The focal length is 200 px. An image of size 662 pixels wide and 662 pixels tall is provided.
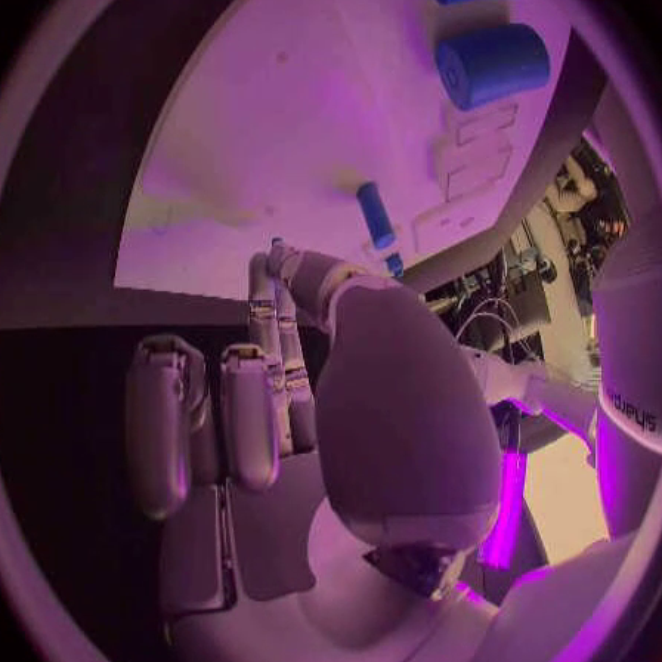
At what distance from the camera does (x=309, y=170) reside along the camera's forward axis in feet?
0.388

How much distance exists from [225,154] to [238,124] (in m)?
0.017

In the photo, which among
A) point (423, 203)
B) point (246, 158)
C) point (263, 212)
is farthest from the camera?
point (423, 203)

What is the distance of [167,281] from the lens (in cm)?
15.5

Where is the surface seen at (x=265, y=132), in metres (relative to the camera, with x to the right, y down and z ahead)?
(-0.035, -0.087, 0.085)

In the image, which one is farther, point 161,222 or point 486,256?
point 486,256

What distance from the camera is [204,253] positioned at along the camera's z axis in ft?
0.487

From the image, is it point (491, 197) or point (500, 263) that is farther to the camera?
point (500, 263)

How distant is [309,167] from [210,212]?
0.238 ft

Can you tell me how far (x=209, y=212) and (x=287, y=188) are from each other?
0.187ft

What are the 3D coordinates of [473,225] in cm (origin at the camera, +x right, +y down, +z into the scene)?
(23.0, -13.7, 25.7)

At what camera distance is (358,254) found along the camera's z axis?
253 millimetres

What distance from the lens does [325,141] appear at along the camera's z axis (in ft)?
0.332

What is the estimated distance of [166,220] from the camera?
0.335 ft

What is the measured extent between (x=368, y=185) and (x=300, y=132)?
6.4 cm

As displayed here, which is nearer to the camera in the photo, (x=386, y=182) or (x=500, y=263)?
(x=386, y=182)

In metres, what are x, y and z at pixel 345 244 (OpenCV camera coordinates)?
(0.016, -0.079, 0.220)

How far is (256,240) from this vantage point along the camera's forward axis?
0.532 ft

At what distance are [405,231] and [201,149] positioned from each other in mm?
224

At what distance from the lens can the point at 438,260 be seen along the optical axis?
0.393m

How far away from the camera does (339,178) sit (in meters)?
0.131

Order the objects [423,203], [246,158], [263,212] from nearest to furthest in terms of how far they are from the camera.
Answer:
[246,158]
[263,212]
[423,203]

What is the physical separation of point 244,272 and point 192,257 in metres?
0.062
